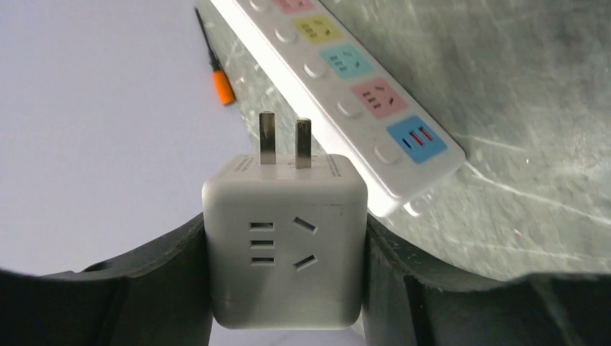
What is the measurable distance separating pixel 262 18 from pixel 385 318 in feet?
0.790

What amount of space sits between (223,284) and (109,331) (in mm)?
49

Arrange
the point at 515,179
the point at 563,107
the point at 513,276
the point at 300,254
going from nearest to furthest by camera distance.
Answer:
1. the point at 300,254
2. the point at 563,107
3. the point at 515,179
4. the point at 513,276

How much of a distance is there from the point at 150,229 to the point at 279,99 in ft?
1.116

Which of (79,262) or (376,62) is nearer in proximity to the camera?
(376,62)

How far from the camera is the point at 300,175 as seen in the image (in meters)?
0.110

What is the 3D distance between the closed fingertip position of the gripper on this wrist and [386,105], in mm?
123

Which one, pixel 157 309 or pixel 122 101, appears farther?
pixel 122 101

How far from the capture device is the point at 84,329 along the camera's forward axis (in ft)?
0.184

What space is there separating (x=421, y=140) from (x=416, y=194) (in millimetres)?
43

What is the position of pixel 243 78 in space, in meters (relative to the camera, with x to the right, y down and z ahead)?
(-0.104, -0.164, 0.531)

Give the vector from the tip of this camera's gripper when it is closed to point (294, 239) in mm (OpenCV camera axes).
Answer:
(3, 4, -45)

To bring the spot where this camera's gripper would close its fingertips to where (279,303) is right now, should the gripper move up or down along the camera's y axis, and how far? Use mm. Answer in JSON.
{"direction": "down", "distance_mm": 28}

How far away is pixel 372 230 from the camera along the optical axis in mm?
110

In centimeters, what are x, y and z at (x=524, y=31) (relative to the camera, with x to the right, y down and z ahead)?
(11.5, -7.5, 16.1)

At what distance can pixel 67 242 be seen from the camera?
0.502 m

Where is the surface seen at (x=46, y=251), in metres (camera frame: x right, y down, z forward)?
(-0.412, 0.123, 0.490)

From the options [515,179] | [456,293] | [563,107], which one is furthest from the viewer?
[515,179]

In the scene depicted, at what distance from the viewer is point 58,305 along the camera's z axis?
0.161 feet

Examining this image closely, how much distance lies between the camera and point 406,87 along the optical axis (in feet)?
0.796

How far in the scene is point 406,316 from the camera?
7.1 centimetres

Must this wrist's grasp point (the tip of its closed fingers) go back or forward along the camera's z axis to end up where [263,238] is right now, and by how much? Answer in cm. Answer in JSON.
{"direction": "back", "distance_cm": 4.6}

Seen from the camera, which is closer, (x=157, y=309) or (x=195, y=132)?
(x=157, y=309)

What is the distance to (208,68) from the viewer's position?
598 millimetres

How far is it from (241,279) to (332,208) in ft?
0.132

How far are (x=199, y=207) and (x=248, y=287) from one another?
0.526 meters

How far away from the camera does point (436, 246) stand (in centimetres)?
29.2
